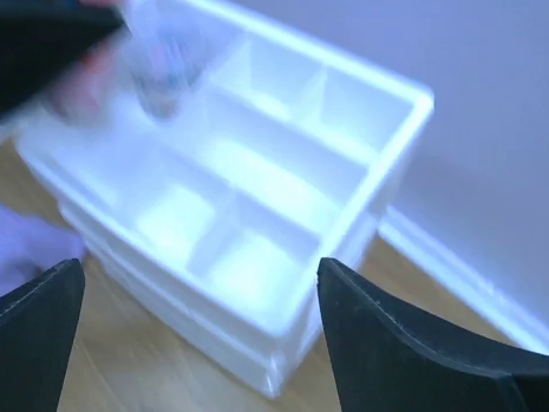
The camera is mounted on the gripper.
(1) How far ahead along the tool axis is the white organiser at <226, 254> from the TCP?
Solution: 92 millimeters
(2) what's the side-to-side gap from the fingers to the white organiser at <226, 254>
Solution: 13 millimeters right
